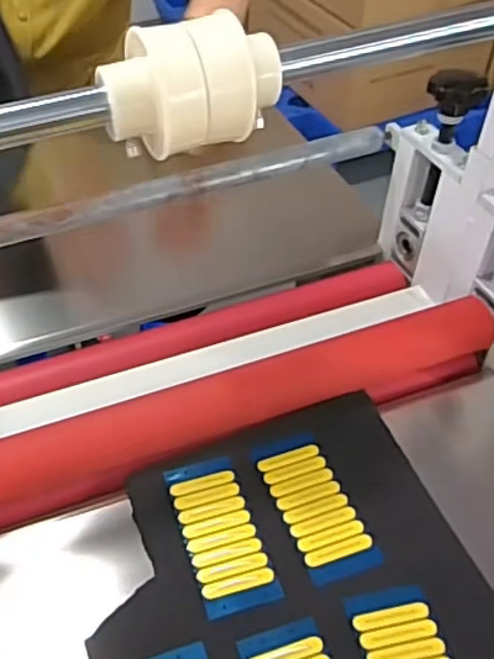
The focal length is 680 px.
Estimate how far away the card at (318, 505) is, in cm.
53.2
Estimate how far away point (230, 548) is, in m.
0.519
